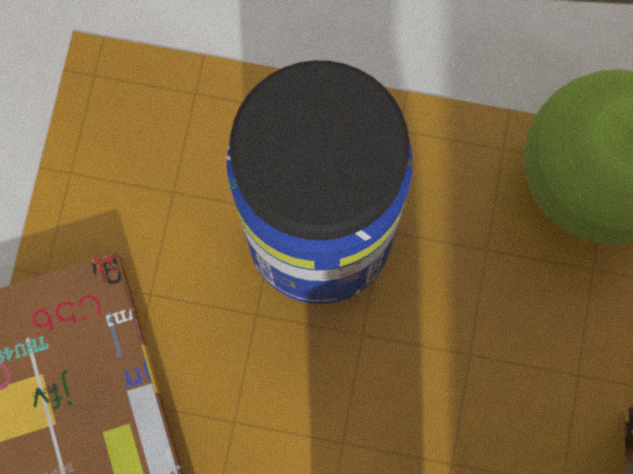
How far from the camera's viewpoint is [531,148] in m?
0.442

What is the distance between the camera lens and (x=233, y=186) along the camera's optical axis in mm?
360

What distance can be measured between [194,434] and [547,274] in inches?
6.32

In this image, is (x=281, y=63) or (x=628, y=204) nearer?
(x=628, y=204)

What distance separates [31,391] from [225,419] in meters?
0.078

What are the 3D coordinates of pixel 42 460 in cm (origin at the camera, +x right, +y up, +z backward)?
(-10.8, -8.9, -44.6)

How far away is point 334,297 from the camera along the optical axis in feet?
1.476

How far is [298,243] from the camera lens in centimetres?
35.6

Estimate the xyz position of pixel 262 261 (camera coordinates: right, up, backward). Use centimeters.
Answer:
(-2.0, -0.9, -42.1)

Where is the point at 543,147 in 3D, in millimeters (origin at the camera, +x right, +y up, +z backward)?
(87, 35, -434)

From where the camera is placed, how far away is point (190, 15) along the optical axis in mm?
498

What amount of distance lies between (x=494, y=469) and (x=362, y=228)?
0.154 meters

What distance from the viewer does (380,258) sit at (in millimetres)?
424

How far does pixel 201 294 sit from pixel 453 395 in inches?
4.43

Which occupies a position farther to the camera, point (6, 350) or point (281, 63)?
point (281, 63)

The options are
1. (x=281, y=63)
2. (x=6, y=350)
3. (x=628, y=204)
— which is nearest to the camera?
(x=628, y=204)

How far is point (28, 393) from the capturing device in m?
0.451

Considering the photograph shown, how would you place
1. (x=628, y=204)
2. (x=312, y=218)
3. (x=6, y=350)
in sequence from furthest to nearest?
(x=6, y=350)
(x=628, y=204)
(x=312, y=218)

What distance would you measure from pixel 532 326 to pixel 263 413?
11.7 centimetres

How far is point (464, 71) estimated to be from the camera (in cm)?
49.2

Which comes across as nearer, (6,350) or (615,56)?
(6,350)

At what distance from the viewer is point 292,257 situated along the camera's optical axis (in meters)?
0.372

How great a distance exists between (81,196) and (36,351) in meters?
0.070
